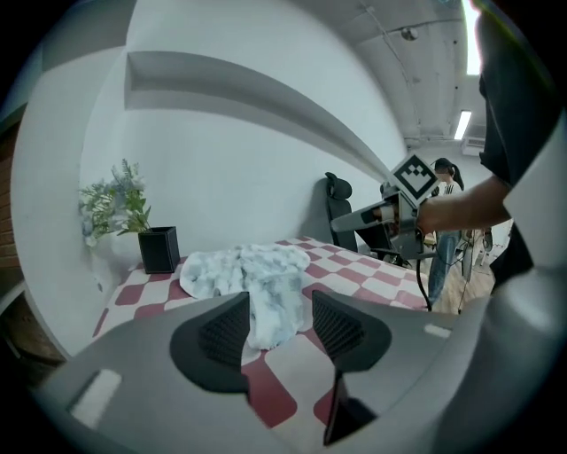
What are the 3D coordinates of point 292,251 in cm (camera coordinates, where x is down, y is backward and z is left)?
(7.6, -39.7, -2.9)

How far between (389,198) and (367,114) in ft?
4.281

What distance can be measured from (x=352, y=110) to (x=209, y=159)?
1.002 m

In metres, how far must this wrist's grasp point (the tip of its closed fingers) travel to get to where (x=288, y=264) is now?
0.238

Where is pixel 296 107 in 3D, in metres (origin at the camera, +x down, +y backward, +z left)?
(-0.639, -0.578, -0.071)

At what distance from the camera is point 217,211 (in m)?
0.516

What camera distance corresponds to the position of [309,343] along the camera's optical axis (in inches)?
6.32

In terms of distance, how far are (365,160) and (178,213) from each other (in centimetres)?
165.7

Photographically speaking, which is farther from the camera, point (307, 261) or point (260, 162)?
point (260, 162)

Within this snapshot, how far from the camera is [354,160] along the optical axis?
3.614 feet

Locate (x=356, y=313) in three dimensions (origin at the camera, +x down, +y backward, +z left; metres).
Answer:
(0.045, -0.057, -0.038)

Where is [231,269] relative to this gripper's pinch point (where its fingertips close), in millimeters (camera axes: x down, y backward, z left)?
(44, -173, 124)

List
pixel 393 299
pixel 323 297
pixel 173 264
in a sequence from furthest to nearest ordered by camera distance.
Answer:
pixel 173 264 > pixel 393 299 > pixel 323 297

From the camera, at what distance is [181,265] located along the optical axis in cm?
35.1

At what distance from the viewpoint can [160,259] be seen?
0.283 m

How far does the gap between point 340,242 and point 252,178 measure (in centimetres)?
57.5

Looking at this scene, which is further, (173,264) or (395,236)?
(173,264)

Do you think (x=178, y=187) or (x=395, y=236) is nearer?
(x=395, y=236)

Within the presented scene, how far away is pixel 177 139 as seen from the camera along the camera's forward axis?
371 millimetres

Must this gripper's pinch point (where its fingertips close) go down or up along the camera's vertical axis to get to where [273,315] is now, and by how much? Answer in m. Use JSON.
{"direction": "down", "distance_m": 0.074}

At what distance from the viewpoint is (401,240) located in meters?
0.179

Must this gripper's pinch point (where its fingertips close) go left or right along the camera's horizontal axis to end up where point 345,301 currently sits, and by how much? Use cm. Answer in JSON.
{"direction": "right", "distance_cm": 3.1}

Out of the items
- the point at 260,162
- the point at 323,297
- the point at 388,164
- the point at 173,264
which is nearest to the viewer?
the point at 323,297

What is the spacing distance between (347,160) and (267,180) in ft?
2.734

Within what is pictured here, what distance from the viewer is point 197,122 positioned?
394 mm

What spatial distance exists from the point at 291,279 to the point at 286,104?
0.801 m

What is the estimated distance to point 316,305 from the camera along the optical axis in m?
0.091
